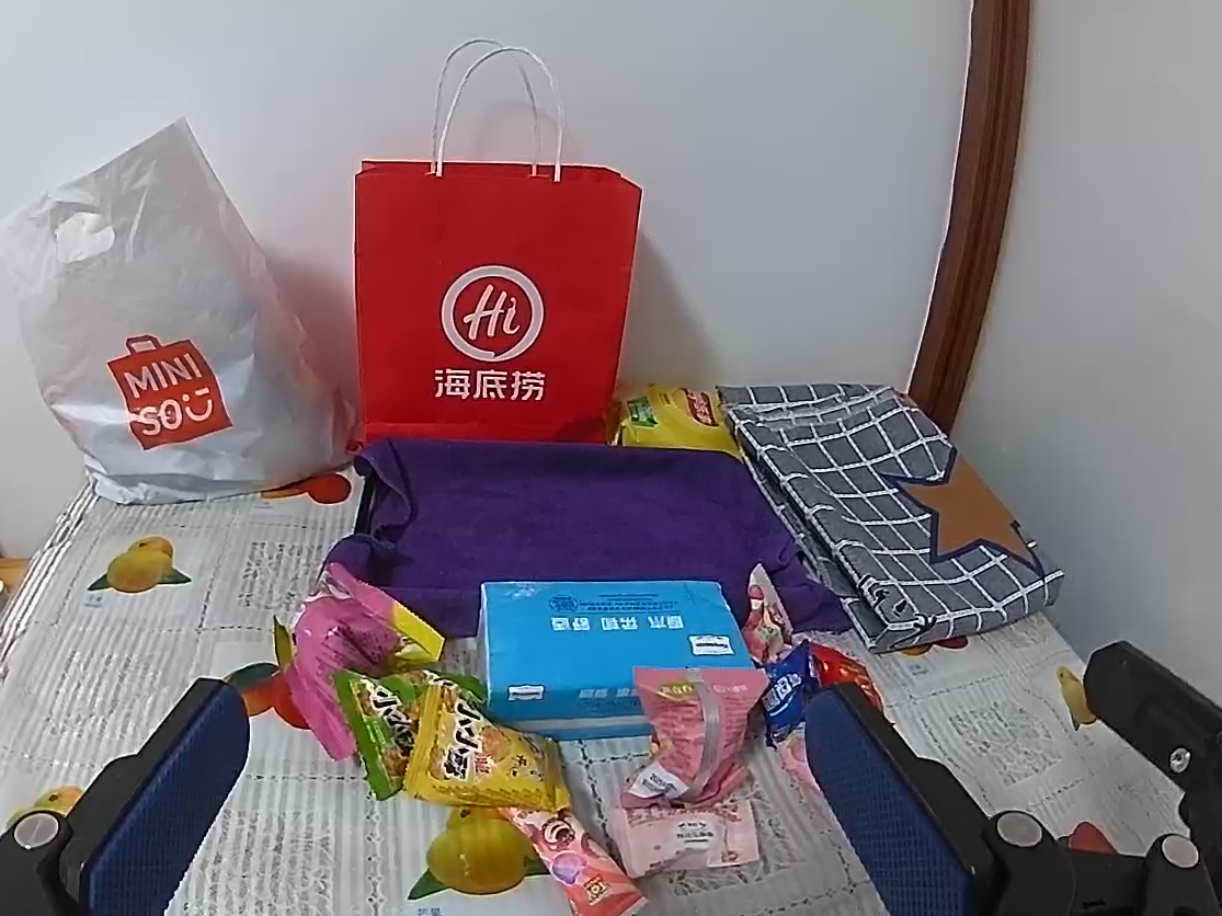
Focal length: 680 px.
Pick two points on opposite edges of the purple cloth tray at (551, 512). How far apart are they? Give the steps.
True size ≈ 34.4 cm
Edges: (345, 536), (800, 548)
Size in pixels = √((800 - 345)² + (548 - 536)²) = 455 px
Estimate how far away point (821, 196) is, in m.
0.648
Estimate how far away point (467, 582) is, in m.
0.494
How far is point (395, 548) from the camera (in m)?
0.498
